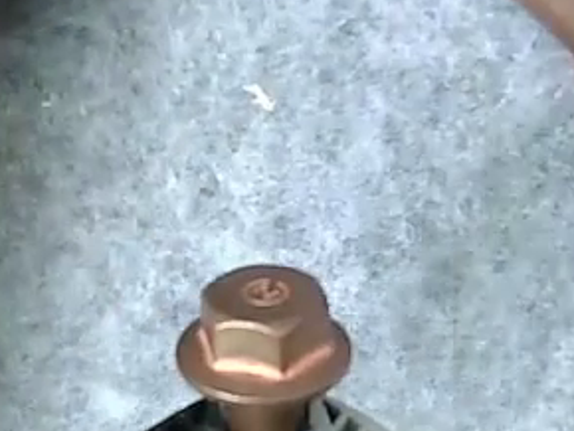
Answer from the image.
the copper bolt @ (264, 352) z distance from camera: 10.5 centimetres
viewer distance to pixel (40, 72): 14.0 centimetres
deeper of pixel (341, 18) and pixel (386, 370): Pixel (386, 370)
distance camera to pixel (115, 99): 14.3 centimetres
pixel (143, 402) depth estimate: 16.5 centimetres
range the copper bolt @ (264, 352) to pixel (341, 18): 6.2 centimetres
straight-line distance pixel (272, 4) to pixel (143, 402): 7.6 centimetres
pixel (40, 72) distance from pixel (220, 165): 3.2 centimetres
